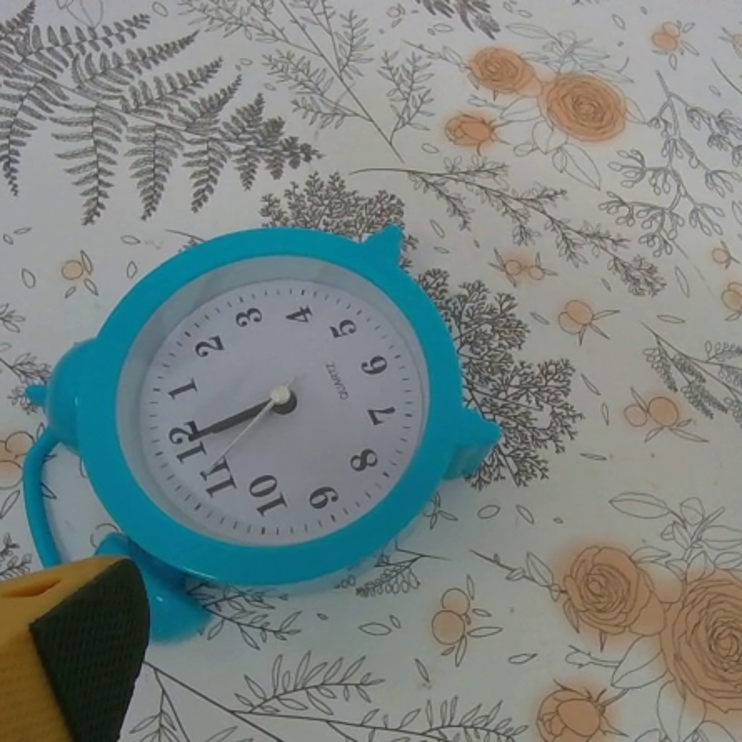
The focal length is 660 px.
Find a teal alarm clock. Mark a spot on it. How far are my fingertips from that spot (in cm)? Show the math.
Where the fingertips would meet: at (459, 586), depth: about 9.3 cm
Teal alarm clock: at (262, 416), depth: about 18.6 cm
Forward = object depth - fingertip depth = 18.6 - 9.3 = 9.3 cm
Right of the fingertips: about -5.4 cm
Down from the fingertips: about -1.4 cm
Distance = sqrt(forward^2 + right^2 + down^2) = sqrt(9.3^2 + (-5.4)^2 + (-1.4)^2) = 10.8 cm
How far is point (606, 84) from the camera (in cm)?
30.2
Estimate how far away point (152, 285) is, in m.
0.19
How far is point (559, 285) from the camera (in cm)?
25.5
